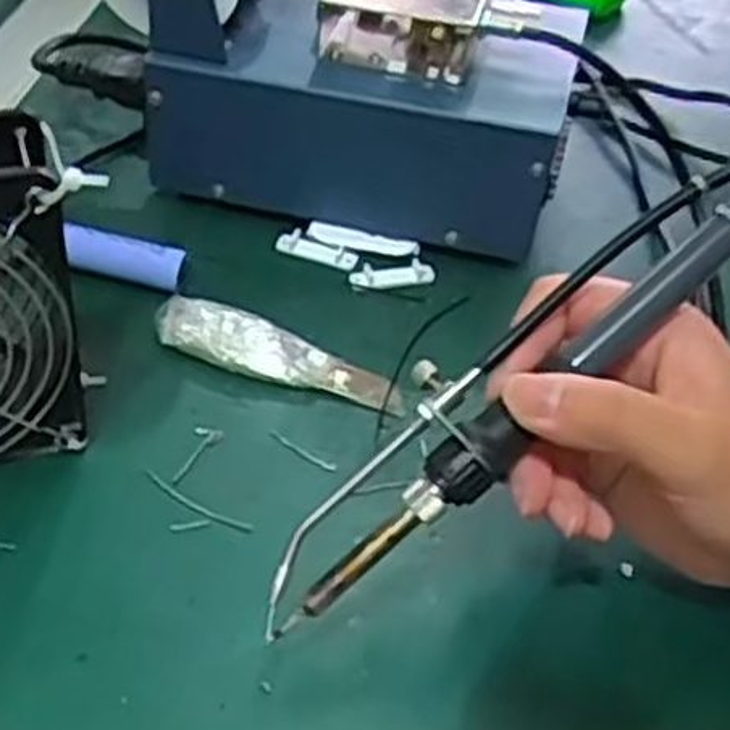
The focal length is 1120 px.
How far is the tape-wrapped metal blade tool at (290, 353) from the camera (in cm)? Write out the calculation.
Opposite edges: (156, 314), (401, 396)
True size across the view ≈ 10.5 cm
Apparent size = √((401 − 156)² + (396 − 314)²) = 258 px
Distance from the camera = focal length × true size ÷ apparent size = 1120 × 10.5 ÷ 258 = 45.6 cm
